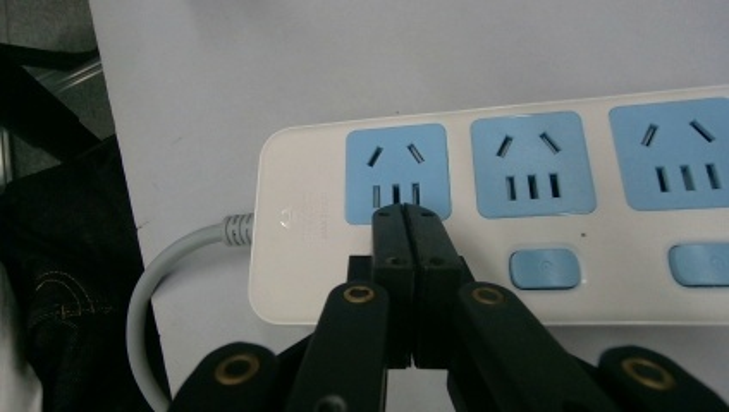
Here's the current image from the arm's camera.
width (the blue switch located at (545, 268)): 1.1 cm
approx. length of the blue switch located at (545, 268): 1.8 cm
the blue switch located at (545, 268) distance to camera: 10.6 cm
